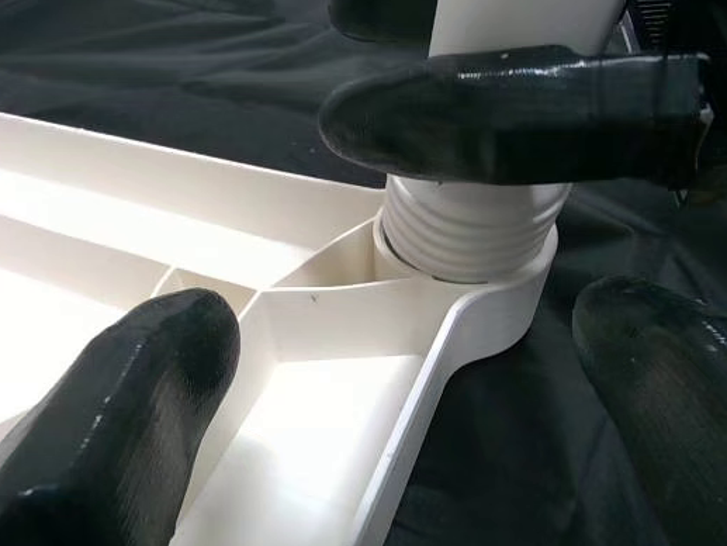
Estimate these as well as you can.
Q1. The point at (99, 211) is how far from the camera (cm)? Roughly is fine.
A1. 25

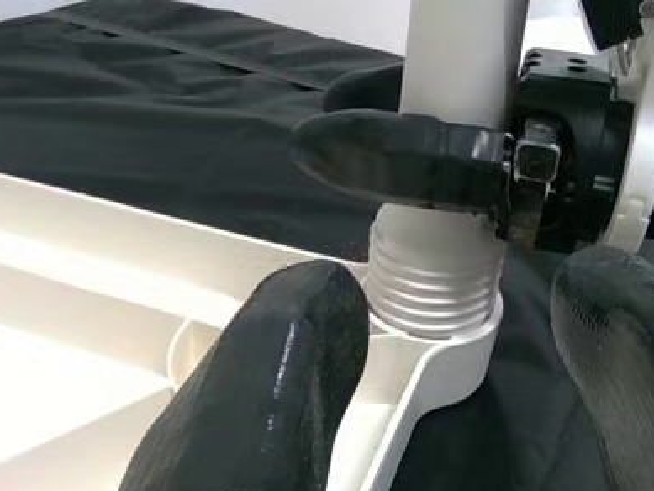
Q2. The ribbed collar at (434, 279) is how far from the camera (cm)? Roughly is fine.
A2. 24

